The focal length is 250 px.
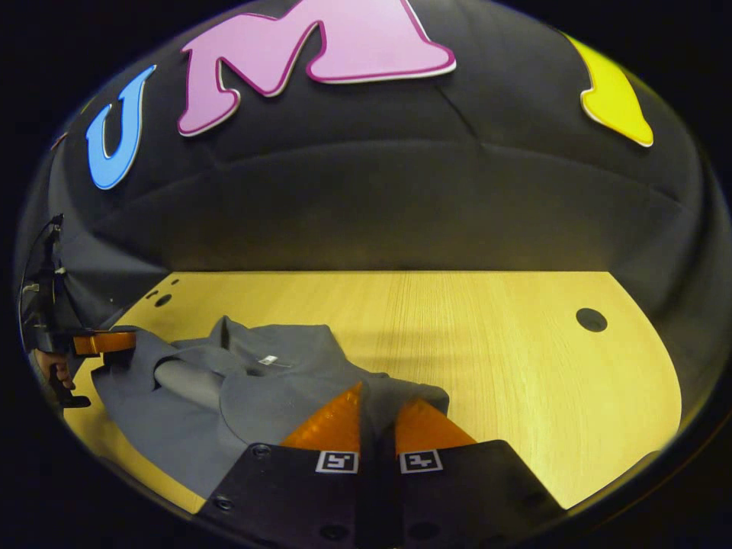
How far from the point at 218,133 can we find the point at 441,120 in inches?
10.94

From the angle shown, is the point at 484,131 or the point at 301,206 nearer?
the point at 484,131

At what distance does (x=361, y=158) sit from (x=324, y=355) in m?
0.259

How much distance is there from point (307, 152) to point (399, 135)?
0.358 ft

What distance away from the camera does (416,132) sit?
0.221 metres

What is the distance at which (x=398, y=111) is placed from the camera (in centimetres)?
20.4

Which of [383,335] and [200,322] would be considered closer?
[383,335]

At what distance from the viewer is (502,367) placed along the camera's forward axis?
0.220 m

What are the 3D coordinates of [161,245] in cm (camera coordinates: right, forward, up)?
(-50.1, 44.2, 8.6)

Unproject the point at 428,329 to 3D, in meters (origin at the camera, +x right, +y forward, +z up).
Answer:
(0.079, 0.293, -0.077)

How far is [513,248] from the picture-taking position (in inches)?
12.69

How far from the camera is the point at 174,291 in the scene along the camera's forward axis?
477 mm

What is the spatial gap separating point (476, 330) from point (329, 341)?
0.182 meters

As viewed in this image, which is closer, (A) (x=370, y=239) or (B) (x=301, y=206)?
(B) (x=301, y=206)

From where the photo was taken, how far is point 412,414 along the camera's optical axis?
10.2cm

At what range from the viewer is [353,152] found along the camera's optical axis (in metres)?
0.251

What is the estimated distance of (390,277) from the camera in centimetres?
40.2
